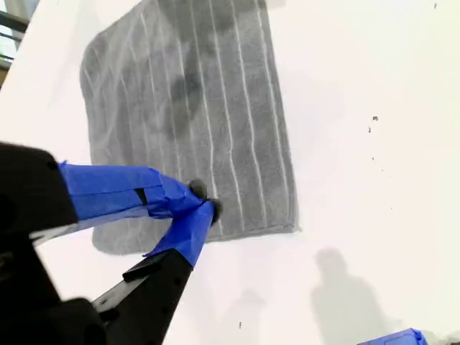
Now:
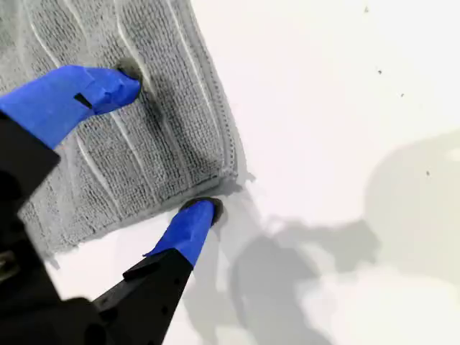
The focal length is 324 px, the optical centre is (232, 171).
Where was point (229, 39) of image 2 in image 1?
[301, 137]
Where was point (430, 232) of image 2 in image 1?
[397, 255]
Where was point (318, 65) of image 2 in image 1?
[346, 157]
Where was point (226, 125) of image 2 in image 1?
[292, 180]
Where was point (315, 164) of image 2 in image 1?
[338, 209]
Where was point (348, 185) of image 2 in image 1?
[355, 223]
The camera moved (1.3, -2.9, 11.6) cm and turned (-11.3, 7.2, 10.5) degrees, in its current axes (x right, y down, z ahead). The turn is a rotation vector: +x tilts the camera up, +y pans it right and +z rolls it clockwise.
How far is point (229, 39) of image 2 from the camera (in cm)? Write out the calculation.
Same point in image 1: (301, 137)
Lens distortion: small
Without the rotation = (301, 137) rotated by (11.3, -7.2, -10.5) degrees = (248, 63)
Disparity in y = 63 - 39 = 24 px
Pixels from centre = 63 - 171 = -108 px
Depth = (focal length × move down - pixels from centre × move ahead) / disparity = (324 × (-2.9) - (-108) × 11.6) / 24 = (-939.6 - (-1252.8)) / 24 = 313.2 / 24 = 13.0 cm
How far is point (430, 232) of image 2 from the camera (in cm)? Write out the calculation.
Same point in image 1: (397, 255)
Lens distortion: small
Without the rotation = (397, 255) rotated by (11.3, -7.2, -10.5) degrees = (352, 162)
Disparity in x = 352 - 430 = -78 px
Pixels from centre = 352 - 232 = 120 px
Depth = (focal length × move right - pixels from centre × move ahead) / disparity = (324 × 1.3 - 120 × 11.6) / (-78) = (421.2 - 1392) / (-78) = -970.8 / (-78) = 12.4 cm
